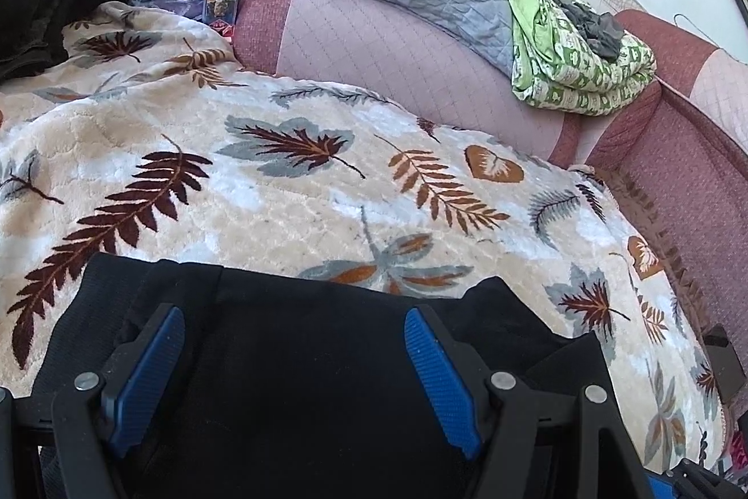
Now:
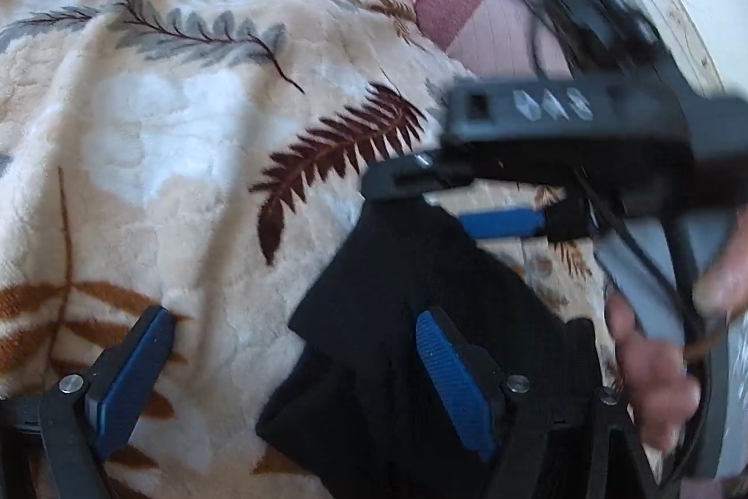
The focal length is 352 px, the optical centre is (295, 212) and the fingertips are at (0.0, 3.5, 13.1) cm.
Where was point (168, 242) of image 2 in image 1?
out of view
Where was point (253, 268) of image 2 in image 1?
[10, 374]
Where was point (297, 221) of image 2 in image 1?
[45, 325]
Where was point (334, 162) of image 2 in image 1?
[88, 257]
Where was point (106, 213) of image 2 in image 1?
out of view
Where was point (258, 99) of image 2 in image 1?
[17, 230]
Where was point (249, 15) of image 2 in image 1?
[10, 154]
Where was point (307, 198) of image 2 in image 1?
[56, 301]
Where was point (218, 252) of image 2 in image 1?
out of view
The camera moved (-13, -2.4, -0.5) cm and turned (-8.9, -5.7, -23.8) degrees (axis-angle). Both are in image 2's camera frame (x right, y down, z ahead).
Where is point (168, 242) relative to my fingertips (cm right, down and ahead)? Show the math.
In image 1: out of view, so can't triangulate
Depth ≈ 12.6 cm
Right of the camera ≈ -4.7 cm
Down from the camera ≈ 1.1 cm
From the fingertips = (right, down, depth) - fingertips = (-4.7, 1.1, 12.6) - (0.0, 3.5, 13.1) = (-4.7, -2.4, -0.5) cm
Between the fingers? no
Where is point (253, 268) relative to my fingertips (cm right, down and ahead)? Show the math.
In image 1: (10, 374)
Lens distortion: too large to triangulate
Depth ≈ 14.3 cm
Right of the camera = (x - centre x) · depth / focal length = (253 - 295) · 14.3 / 352 = -1.7 cm
Down from the camera = (y - centre y) · depth / focal length = (268 - 212) · 14.3 / 352 = 2.3 cm
From the fingertips = (right, down, depth) - fingertips = (-1.7, 2.3, 14.3) - (0.0, 3.5, 13.1) = (-1.7, -1.2, 1.2) cm
Between the fingers? no
